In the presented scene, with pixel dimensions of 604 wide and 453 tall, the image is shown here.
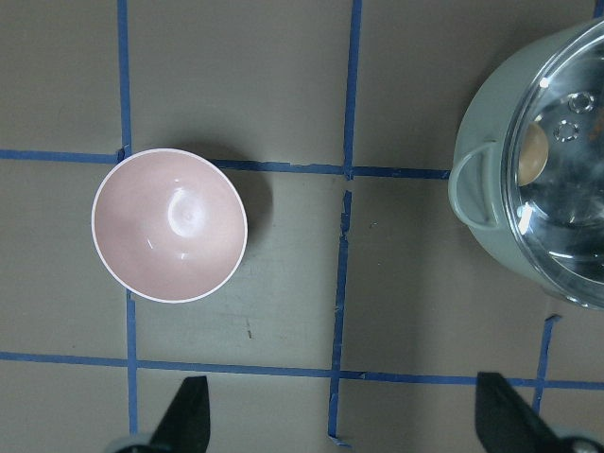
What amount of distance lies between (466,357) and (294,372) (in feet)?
0.657

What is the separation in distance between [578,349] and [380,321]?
23.0 centimetres

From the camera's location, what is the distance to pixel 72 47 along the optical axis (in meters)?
0.453

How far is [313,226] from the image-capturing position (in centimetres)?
48.2

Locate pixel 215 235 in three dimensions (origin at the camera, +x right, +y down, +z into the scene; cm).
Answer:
(-9.4, 0.9, 47.3)

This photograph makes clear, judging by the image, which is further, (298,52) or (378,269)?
(378,269)

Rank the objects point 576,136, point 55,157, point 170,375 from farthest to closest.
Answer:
1. point 170,375
2. point 55,157
3. point 576,136

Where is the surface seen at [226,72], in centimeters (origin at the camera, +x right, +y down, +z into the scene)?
(-7.8, -15.9, 45.4)

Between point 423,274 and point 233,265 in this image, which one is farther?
point 423,274

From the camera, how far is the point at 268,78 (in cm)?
45.5

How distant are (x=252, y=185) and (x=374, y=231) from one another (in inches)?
5.59

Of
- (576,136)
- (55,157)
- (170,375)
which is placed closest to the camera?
(576,136)

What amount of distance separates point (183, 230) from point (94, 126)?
5.70 inches

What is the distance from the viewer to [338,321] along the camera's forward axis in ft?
1.644

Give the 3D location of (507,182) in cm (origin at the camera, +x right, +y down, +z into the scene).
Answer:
(15.8, -3.4, 33.7)

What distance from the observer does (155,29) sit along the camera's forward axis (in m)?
0.449

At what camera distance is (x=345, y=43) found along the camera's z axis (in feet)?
1.465

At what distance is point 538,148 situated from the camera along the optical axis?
0.392m

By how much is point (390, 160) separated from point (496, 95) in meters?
0.127

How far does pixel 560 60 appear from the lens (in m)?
0.320

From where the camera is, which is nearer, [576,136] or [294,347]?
[576,136]

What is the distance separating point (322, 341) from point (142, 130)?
1.009ft

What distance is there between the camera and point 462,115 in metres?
0.456
